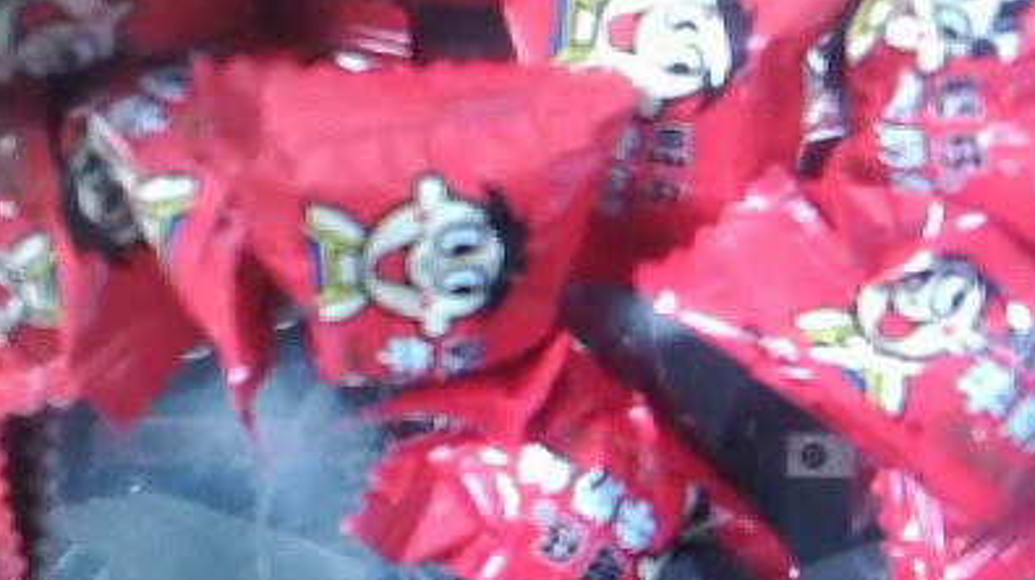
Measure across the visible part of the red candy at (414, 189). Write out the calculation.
Real size ~ 2.4 cm
Edges: (410, 379), (417, 70)
Size in the image = sqrt((417 - 410)**2 + (379 - 70)**2) = 309 px
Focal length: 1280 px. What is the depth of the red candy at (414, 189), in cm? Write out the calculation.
Depth = focal length * real size / size in the image = 1280 * 2.4 / 309 = 9.9 cm
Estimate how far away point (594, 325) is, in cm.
12.1
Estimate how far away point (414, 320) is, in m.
0.097
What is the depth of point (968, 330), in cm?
9.6
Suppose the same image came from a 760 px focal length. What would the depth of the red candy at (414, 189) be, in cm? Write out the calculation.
Depth = focal length * real size / size in the image = 760 * 2.4 / 309 = 5.9 cm
